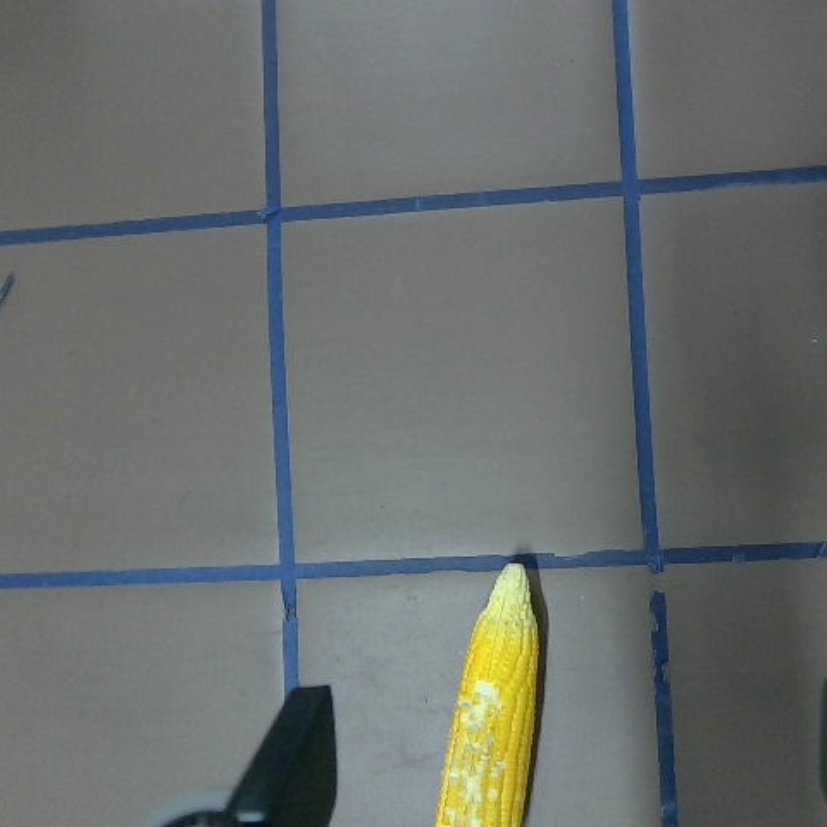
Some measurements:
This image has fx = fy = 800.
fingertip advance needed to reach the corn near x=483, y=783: 29 centimetres
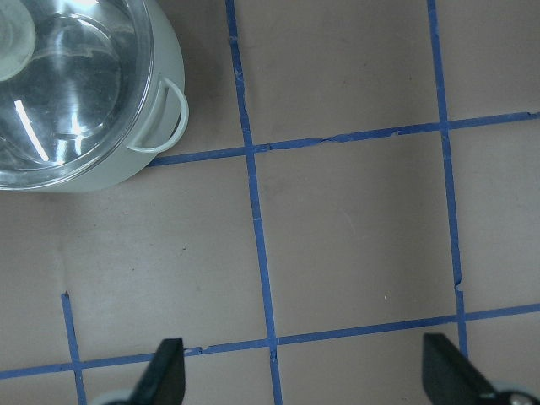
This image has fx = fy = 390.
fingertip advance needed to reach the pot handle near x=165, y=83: 20 centimetres
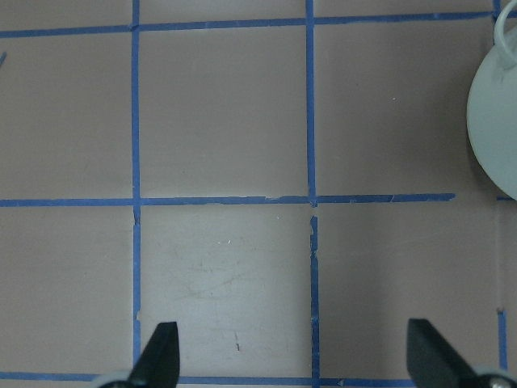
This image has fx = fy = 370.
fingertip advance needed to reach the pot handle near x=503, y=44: 29 centimetres
